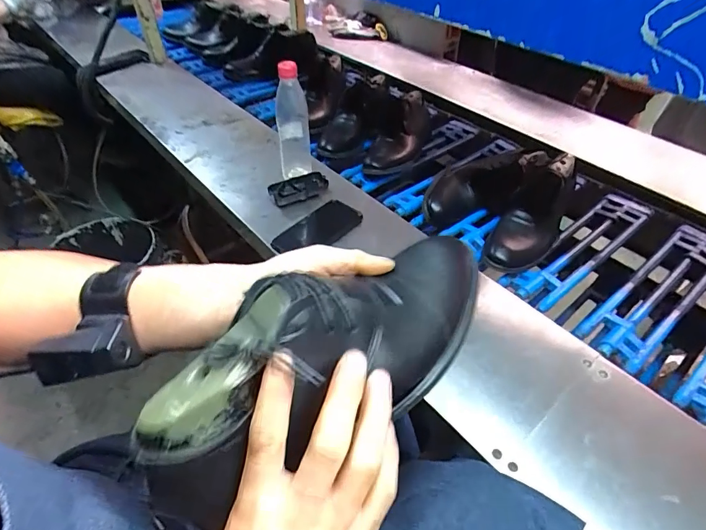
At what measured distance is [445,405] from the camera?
0.51m

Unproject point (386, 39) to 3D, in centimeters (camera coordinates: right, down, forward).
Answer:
(11.7, -78.0, 146.6)

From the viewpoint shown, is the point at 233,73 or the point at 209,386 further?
the point at 233,73

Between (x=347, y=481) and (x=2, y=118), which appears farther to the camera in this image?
(x=2, y=118)

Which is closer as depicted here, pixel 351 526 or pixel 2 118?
pixel 351 526

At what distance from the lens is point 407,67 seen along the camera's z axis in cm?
128.4

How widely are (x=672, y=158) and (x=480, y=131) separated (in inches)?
19.96

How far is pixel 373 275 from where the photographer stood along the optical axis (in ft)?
1.12

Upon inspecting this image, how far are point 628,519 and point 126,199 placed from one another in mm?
2165

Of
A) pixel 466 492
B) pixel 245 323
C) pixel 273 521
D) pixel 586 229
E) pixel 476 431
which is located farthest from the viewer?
pixel 586 229

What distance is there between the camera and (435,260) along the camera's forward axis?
0.35m

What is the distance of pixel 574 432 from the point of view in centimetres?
49.6

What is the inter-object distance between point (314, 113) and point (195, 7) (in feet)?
2.52

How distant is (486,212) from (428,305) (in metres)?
0.57

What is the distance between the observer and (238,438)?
0.767 feet

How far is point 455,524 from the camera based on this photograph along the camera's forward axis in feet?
1.23

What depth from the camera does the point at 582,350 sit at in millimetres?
586

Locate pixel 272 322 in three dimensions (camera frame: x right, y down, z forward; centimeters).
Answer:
(-4.8, 3.4, 25.2)

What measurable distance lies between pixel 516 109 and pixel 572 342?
0.83 meters

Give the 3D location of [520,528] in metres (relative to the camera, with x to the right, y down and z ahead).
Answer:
(0.150, 0.236, 0.379)

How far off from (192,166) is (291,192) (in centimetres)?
24.6

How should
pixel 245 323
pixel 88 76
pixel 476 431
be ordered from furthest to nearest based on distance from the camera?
pixel 88 76 > pixel 476 431 > pixel 245 323

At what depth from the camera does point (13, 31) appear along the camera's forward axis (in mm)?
1747
